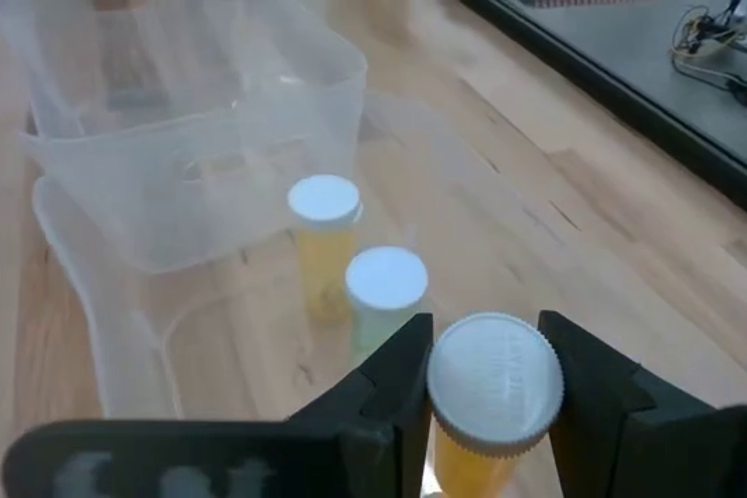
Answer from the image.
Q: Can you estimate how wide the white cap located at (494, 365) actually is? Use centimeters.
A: About 2.4cm.
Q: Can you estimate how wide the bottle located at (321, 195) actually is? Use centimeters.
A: About 2.3cm.
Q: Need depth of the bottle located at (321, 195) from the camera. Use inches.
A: About 6.8in.
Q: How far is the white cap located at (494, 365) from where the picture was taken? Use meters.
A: About 0.085m.
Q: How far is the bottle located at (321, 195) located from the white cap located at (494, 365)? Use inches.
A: About 4.3in.
